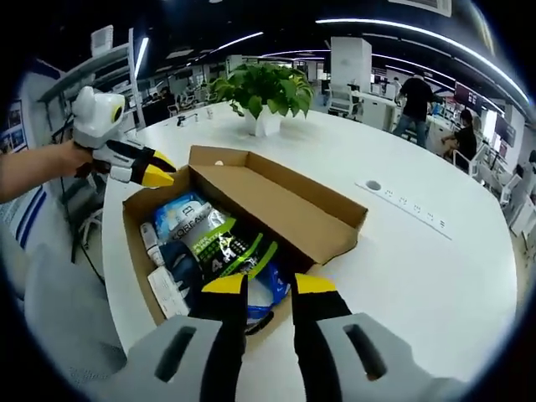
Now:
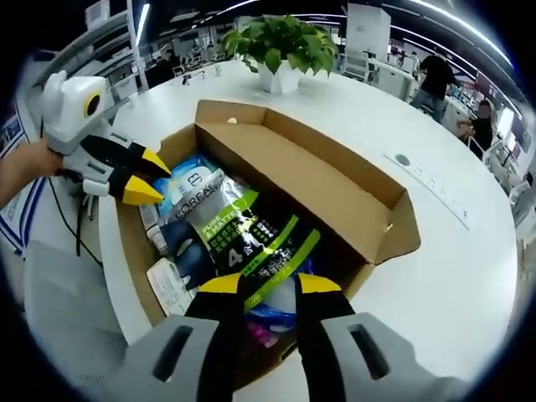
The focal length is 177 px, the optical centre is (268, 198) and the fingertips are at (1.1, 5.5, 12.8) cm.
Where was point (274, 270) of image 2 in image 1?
[245, 272]
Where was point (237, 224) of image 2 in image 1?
[219, 241]
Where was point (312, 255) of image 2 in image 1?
[272, 260]
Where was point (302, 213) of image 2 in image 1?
[267, 232]
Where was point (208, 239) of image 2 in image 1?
[198, 253]
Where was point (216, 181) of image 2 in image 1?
[205, 212]
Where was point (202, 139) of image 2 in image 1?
[194, 179]
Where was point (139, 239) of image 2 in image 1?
[141, 254]
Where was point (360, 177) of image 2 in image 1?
[326, 205]
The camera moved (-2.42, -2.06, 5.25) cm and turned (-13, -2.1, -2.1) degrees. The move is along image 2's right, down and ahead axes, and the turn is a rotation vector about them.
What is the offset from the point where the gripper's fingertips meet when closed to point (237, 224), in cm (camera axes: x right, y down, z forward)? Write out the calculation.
Match in image 1: (219, 241)
Lens distortion: too large to triangulate
Depth by eye ≈ 16.5 cm
Right of the camera = (x - centre x) * depth / focal length = (237 - 268) * 16.5 / 177 = -2.9 cm
Down from the camera = (y - centre y) * depth / focal length = (224 - 198) * 16.5 / 177 = 2.4 cm
Offset = (right, down, depth) - fingertips = (-2.9, 2.4, 16.5) - (1.1, 5.5, 12.8) = (-4.0, -3.1, 3.7) cm
Would the fingertips close on that exact spot? no
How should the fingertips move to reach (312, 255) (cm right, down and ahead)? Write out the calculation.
Match in image 1: (272, 260)
Lens distortion: small
With the camera's turn undone = (272, 260) rotated by (13, 2.1, 2.1) degrees = (277, 218)
Parallax in y = 218 - 255 = -37 px
Pixels from centre = 218 - 198 = 20 px
Depth = (focal length * move down - pixels from centre * move ahead) / parallax = (177 * (-2.06) - 20 * 5.25) / (-37) = (-364.62 - 105) / (-37) = -469.62 / (-37) = 12.7 cm
Right of the camera ≈ 3.4 cm
Down from the camera ≈ 4.4 cm
Offset = (right, down, depth) - fingertips = (3.4, 4.4, 12.7) - (1.1, 5.5, 12.8) = (2.3, -1.1, -0.1) cm
Would the fingertips close on that exact spot? maybe
